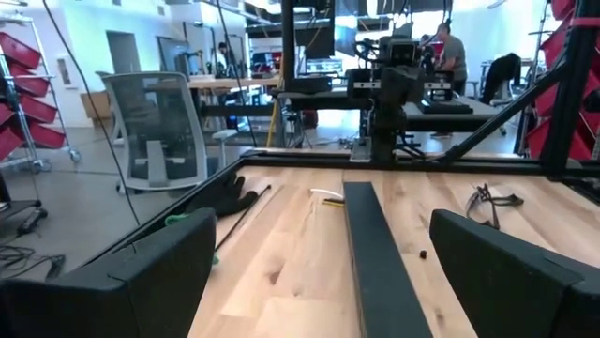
### Quick one: lateral offset from the jaws to the black strip located at (390, 311)?
[1] right by 0.063 metres [2] left by 0.063 metres
[1] right by 0.063 metres

### Operator here: in the gripper camera, should I jog up or down to aim at the black strip located at (390, 311)?
[1] up [2] down
[2] down

### Would the black strip located at (390, 311) remain out ahead of the end effector after it moves 0.2 metres forward?
[1] No [2] Yes
[1] No

